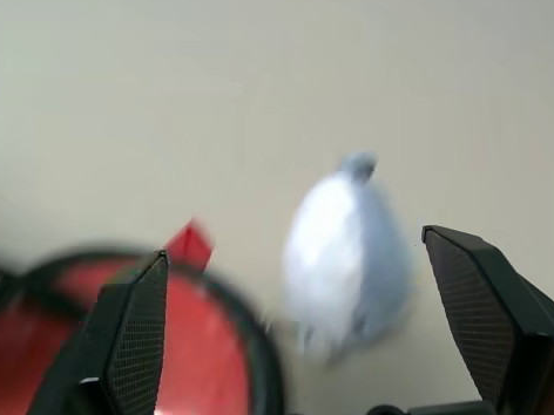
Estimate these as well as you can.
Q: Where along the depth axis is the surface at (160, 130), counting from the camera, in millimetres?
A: About 302 mm.
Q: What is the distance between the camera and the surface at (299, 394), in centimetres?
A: Looks like 25.4 cm.
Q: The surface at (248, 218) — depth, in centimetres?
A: The camera is 28.7 cm from the surface at (248, 218).
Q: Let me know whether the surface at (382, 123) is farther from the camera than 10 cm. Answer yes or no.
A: yes
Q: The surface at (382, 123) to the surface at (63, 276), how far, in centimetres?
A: About 22.0 cm.
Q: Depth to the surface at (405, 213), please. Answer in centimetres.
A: Roughly 29.3 cm from the viewpoint.
